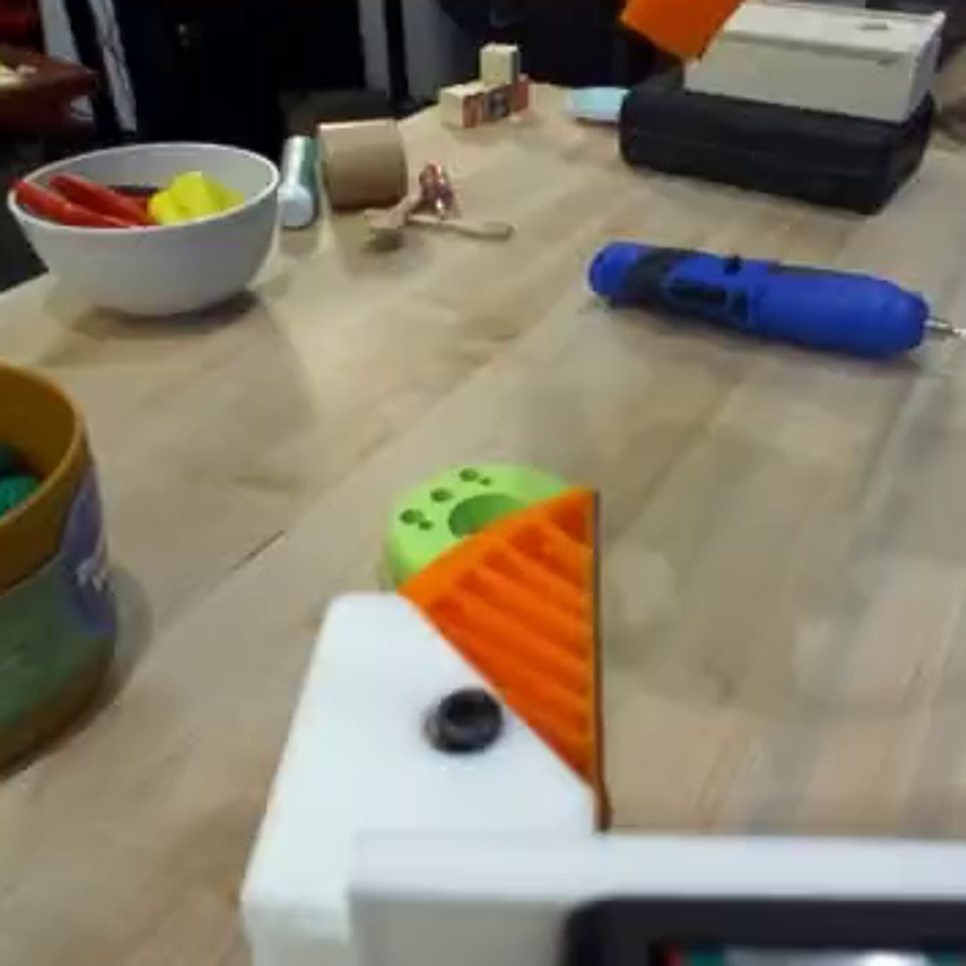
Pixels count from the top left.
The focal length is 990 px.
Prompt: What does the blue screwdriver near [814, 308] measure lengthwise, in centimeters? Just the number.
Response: 23.5

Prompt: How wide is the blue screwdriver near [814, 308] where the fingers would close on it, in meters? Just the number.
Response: 0.043

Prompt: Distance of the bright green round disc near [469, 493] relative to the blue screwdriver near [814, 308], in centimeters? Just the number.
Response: 25.0

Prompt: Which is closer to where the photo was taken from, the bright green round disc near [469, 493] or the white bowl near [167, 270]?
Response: bright green round disc

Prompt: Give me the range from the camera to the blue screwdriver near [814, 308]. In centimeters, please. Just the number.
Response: 57.0

